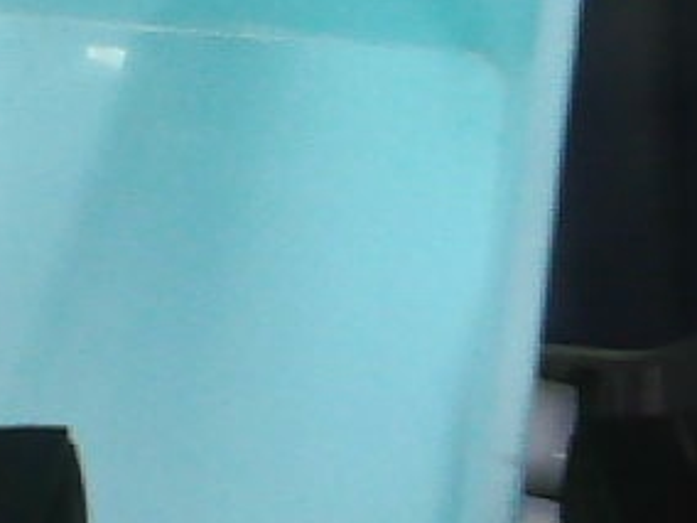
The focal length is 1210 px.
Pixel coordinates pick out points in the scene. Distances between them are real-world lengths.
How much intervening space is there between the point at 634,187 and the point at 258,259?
137 mm

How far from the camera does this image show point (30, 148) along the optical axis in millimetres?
237

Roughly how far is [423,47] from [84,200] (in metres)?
0.085

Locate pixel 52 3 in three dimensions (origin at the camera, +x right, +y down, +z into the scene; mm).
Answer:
(-59, -52, 239)

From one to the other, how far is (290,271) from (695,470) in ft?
0.436

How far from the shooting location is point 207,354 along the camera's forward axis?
8.73 inches

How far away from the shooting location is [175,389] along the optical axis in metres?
0.219

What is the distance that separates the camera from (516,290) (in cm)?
15.1

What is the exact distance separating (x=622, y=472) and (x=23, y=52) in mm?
175

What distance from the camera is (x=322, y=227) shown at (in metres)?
0.238

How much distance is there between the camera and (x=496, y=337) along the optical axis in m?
0.150

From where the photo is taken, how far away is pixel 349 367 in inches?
9.06

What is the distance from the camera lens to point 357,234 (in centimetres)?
24.3

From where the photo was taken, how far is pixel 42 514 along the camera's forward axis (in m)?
0.101

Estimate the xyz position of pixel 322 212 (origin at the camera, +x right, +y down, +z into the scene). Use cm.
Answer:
(-0.5, -1.0, 24.0)

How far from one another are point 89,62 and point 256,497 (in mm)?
94

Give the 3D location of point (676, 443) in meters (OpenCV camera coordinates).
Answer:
(0.029, 0.016, 0.109)
